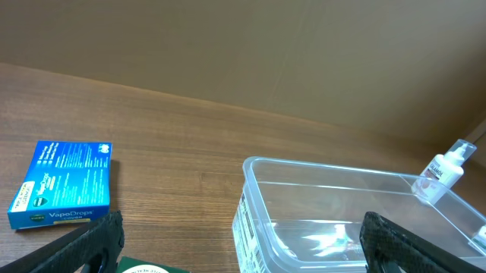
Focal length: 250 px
[INFO] claw tip to the container at column 307, row 200 distance: 10.4 in
[INFO] the blue box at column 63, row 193 L-R distance from jaws: left by 7.2 in
[INFO] tool tip to the blue box along axis: 5.0 in
